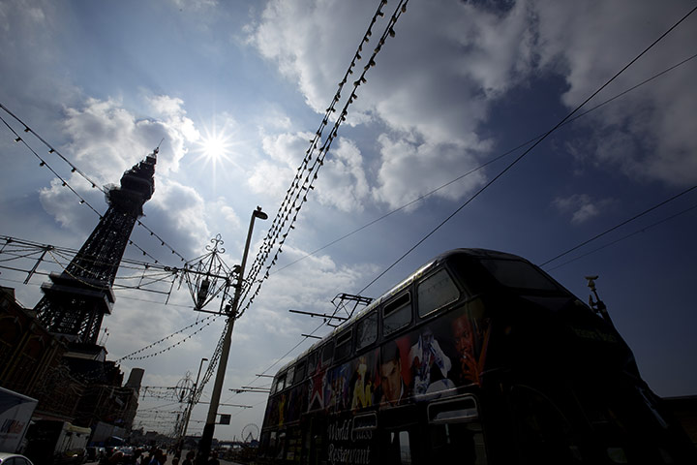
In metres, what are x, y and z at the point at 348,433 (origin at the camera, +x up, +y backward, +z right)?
(-3.80, -6.05, 0.01)

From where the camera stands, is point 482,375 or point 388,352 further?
point 388,352

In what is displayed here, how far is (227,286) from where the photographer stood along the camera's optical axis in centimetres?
1212

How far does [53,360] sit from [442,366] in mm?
40189

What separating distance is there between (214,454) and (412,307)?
13.9 meters

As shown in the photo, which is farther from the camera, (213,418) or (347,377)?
(213,418)

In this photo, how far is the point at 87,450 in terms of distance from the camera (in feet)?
96.9

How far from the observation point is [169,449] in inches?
2413

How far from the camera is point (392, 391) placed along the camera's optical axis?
17.1 ft

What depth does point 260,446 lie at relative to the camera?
11.9 meters

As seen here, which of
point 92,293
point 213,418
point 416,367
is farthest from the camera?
point 92,293

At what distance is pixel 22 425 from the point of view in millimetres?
11203

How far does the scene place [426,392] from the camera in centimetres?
446

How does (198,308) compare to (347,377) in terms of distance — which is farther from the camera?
(198,308)

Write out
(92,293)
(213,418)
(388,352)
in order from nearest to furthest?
1. (388,352)
2. (213,418)
3. (92,293)

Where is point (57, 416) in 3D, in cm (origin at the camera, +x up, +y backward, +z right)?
(-2013, -3509, -3192)

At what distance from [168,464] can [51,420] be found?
1840cm

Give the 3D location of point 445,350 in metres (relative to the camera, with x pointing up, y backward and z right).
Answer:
(-1.61, -4.37, 1.33)

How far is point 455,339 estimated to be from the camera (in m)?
4.25

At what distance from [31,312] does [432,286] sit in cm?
3362

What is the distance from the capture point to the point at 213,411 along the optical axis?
9953 millimetres

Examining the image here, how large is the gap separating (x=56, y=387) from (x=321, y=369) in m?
41.2

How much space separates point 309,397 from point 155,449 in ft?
17.8
